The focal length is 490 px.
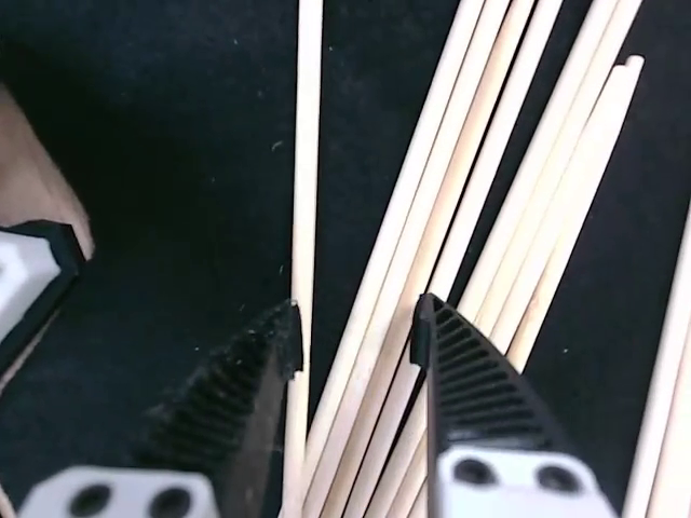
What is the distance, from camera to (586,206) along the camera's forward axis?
13.4 cm

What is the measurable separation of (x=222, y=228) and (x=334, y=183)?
0.033 meters

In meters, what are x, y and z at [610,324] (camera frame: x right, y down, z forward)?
(0.076, 0.020, 0.139)

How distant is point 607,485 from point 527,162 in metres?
0.097

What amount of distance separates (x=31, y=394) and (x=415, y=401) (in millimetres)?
107

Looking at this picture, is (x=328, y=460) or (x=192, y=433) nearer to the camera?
(x=192, y=433)

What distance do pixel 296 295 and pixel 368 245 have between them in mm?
24

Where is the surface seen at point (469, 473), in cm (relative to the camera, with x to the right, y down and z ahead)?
(2.0, 3.4, 7.6)

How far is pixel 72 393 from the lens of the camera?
137mm

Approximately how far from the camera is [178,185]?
132mm

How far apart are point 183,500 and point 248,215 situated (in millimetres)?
76

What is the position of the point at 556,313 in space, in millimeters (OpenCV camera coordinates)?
(61, 17, 138)

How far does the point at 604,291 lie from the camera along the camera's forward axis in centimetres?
13.8

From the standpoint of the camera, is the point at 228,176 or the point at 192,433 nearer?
the point at 192,433

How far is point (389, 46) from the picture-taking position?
13.0cm

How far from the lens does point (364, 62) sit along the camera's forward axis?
130mm

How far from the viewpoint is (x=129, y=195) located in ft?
0.433

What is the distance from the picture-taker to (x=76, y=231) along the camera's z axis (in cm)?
13.3

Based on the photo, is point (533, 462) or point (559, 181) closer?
point (533, 462)

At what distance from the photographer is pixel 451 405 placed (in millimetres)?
92

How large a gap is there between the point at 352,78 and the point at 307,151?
23 mm
